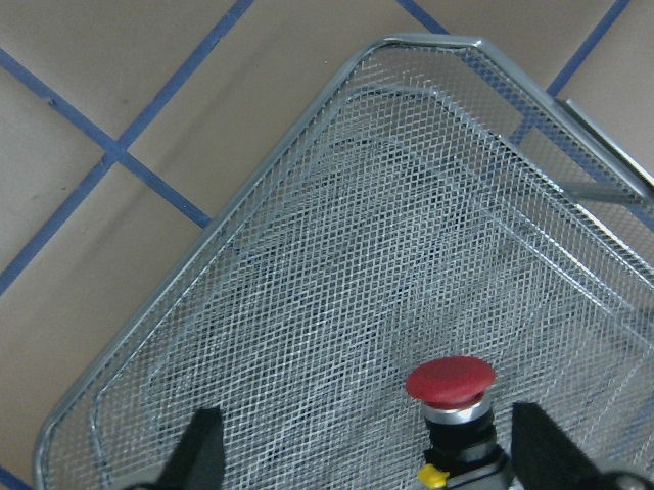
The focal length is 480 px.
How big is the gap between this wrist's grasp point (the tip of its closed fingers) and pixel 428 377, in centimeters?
15.2

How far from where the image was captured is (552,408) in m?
0.377

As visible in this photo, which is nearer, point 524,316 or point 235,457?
point 235,457

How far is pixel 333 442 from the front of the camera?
1.157ft

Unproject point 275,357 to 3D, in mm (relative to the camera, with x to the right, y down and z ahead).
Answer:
(-40, 85, 357)

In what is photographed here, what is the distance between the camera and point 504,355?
37.0cm

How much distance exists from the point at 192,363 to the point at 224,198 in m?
0.127

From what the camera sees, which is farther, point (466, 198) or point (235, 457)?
point (466, 198)

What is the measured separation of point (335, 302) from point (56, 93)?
26.0 centimetres

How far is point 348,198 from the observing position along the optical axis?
0.368m

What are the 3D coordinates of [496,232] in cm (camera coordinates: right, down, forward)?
(13.1, -1.0, 37.2)

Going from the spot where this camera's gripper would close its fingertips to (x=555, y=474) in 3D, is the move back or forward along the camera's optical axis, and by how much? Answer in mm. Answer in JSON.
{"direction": "back", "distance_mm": 44}

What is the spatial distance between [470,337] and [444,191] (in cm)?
11.5

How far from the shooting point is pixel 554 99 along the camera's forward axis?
203mm

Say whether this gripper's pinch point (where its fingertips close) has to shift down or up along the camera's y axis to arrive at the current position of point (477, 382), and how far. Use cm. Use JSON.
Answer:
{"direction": "down", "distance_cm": 2.7}

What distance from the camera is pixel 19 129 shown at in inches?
13.71

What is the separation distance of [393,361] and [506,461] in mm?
103

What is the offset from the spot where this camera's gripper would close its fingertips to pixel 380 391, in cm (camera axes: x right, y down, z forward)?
(2.7, 5.2, 19.5)

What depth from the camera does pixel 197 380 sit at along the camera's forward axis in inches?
13.92

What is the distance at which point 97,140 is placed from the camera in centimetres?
35.5

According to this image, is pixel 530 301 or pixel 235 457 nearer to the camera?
pixel 235 457

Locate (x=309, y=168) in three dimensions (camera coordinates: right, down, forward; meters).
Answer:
(-0.015, -0.059, 0.367)

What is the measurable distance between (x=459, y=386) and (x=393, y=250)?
0.117m

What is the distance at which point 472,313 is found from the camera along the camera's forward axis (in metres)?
0.367

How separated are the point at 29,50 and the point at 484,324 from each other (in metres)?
0.399
